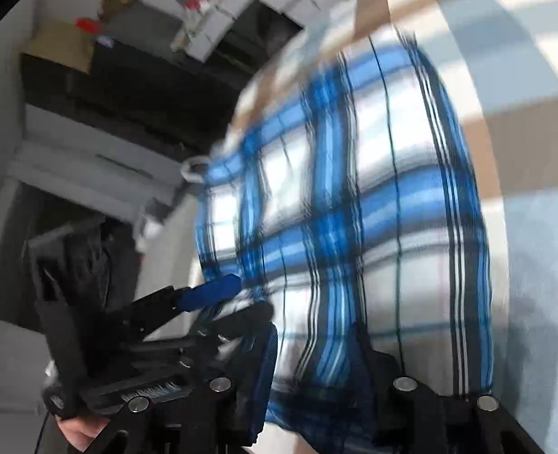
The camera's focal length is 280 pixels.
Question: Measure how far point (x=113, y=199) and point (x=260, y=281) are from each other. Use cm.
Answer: 337.5 centimeters

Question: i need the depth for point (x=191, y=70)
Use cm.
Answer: 164.9 centimeters

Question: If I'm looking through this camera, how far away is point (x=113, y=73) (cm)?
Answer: 167.4 centimeters

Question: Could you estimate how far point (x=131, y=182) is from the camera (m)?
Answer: 2.892 meters

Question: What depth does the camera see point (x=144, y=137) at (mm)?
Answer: 2513 millimeters

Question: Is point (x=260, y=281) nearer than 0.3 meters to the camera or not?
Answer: yes

